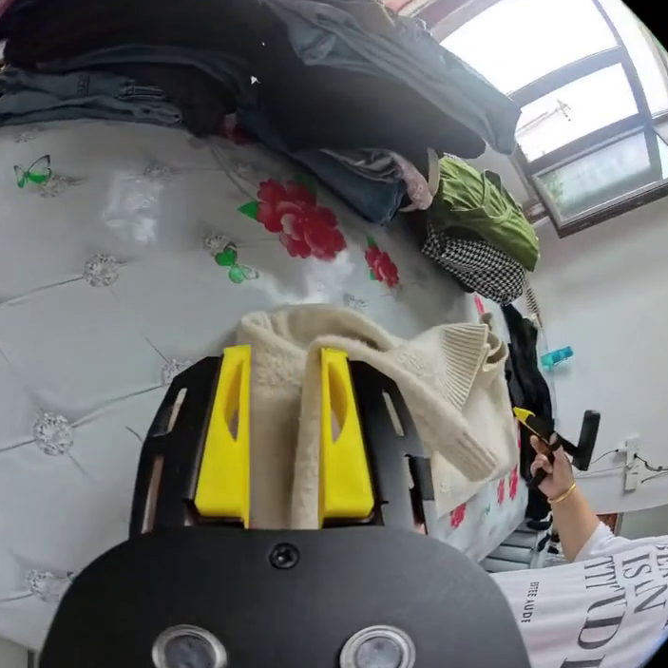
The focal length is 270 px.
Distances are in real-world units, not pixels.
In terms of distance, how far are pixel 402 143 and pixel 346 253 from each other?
189 mm

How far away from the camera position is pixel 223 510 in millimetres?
54

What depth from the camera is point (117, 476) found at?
14.8 cm

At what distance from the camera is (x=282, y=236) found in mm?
337

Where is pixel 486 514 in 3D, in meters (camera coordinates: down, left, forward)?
(0.459, -0.422, 0.551)

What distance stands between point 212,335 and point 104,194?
20.2 centimetres

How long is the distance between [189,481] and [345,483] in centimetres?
4.3

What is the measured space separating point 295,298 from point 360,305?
118mm

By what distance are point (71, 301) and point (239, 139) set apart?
0.35 metres

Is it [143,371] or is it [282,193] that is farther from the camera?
[282,193]

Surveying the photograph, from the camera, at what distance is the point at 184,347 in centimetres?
21.8

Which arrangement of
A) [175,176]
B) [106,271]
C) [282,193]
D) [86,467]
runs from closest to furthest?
1. [86,467]
2. [106,271]
3. [175,176]
4. [282,193]

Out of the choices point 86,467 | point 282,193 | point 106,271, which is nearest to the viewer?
point 86,467

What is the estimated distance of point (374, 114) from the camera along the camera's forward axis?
0.918 ft

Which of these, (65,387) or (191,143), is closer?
(65,387)

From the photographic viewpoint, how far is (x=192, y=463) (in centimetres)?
6.2

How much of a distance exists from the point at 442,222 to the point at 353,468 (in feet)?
1.67

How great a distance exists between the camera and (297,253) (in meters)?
0.35

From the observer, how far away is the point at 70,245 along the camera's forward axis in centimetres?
16.2

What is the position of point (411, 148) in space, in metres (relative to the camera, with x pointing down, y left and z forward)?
(-0.278, -0.127, 0.347)

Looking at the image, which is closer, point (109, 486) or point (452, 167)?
point (109, 486)

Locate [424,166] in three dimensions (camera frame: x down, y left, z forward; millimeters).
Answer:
(-275, -158, 389)

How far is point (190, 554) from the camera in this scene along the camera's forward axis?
0.125 ft
